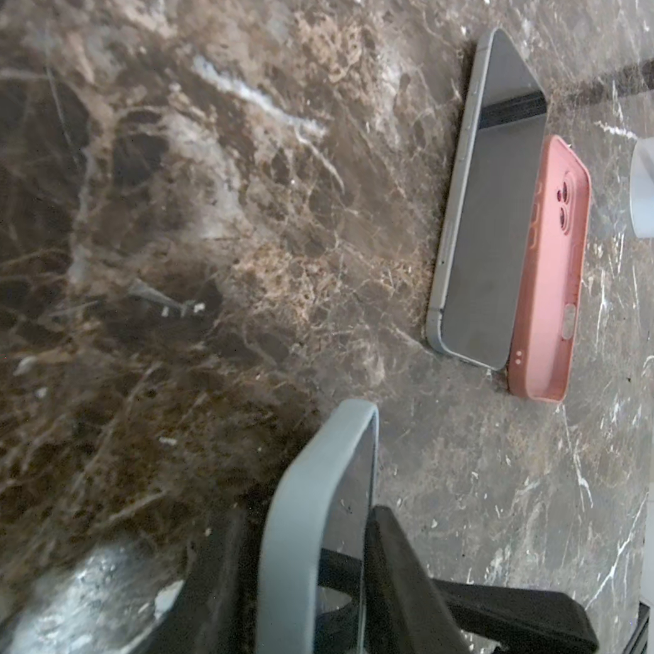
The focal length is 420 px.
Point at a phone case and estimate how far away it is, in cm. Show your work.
Position in the image: (549, 295)
Edge pixels: (533, 399), (573, 153)
Size in pixels = √((573 − 533)² + (399 − 153)²) = 249 px
Physical size ≈ 15.5 cm
Depth = focal length × physical size ÷ size in pixels = 420 × 15.5 ÷ 249 = 26.1 cm
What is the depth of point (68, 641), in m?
0.093
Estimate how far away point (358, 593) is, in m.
0.108
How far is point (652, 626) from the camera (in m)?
0.579
